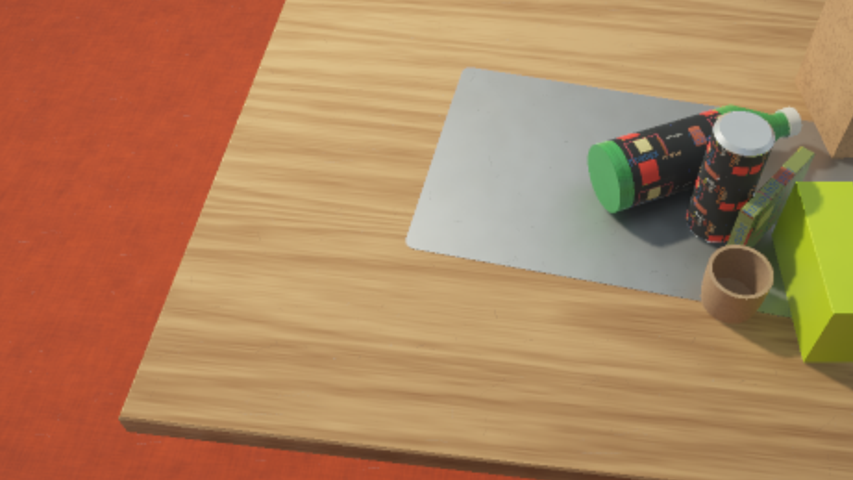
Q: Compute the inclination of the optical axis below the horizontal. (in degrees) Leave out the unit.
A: 54
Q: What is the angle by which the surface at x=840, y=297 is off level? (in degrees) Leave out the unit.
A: 1
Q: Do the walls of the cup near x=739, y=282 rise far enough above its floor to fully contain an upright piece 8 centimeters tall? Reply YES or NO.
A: NO
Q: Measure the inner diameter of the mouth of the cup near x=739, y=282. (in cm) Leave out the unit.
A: 5
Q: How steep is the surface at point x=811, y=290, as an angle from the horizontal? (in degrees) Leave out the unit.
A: 90
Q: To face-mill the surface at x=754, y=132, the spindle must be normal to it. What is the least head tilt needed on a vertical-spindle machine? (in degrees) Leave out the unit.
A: 0
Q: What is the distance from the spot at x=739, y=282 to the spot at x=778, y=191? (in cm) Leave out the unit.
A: 9
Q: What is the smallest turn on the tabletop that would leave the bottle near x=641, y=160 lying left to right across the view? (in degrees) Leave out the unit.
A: 19
